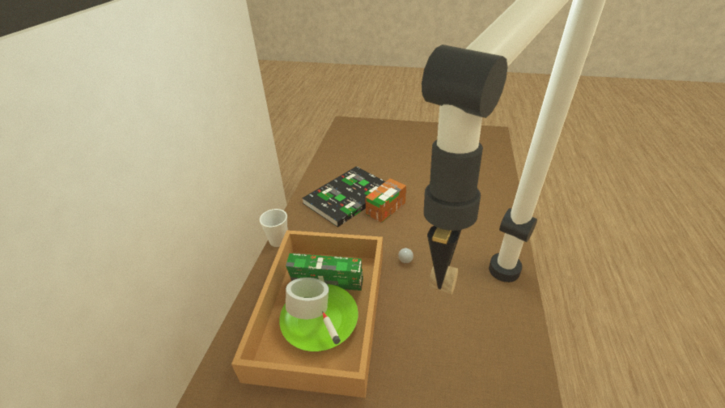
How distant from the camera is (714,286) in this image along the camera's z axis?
1758mm

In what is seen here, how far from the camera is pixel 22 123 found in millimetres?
733

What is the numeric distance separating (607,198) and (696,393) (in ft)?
3.797

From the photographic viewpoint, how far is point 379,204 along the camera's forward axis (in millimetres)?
1116

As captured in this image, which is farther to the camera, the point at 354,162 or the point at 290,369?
the point at 354,162

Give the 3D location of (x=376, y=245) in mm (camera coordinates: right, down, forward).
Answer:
(37, 110, 1009)

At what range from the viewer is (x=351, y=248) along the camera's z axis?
1.029 m

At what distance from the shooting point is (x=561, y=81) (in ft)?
2.189

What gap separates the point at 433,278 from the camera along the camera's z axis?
53.5 cm

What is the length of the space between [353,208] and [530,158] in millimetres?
556

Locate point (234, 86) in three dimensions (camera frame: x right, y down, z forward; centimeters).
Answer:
(-49.2, -45.2, 147.0)

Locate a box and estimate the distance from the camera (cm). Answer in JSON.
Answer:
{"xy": [385, 200], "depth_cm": 112.8}

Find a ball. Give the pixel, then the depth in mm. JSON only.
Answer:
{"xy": [405, 255], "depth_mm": 1004}

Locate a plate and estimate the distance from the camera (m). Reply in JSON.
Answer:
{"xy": [315, 328], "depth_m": 0.876}

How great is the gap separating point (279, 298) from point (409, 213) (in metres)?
0.472

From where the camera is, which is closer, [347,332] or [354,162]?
[347,332]

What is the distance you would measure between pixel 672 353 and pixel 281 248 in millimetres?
1604

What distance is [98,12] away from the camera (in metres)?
0.868

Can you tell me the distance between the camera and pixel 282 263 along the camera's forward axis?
0.981 metres

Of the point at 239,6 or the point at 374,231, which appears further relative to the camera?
the point at 239,6
